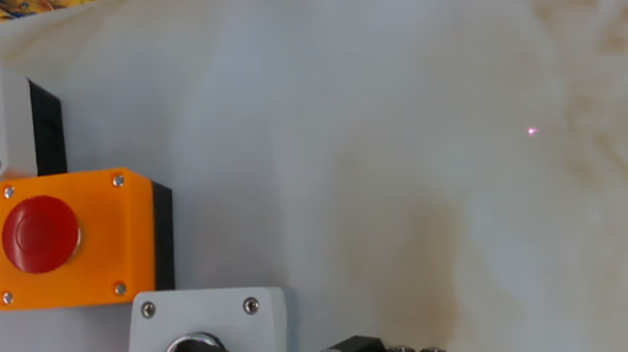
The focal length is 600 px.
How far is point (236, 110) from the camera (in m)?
0.391
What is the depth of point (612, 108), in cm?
34.4
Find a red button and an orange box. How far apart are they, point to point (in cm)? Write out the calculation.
Red button: at (40, 227), depth ~ 30.8 cm
Orange box: at (84, 220), depth ~ 32.5 cm
Gap across the image ~ 1.7 cm
Depth gap = 32.5 - 30.8 = 1.7 cm
Total distance = sqrt(gap across the image**2 + depth gap**2) = sqrt(1.7**2 + 1.7**2) = 2.4 cm
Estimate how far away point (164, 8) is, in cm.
41.3
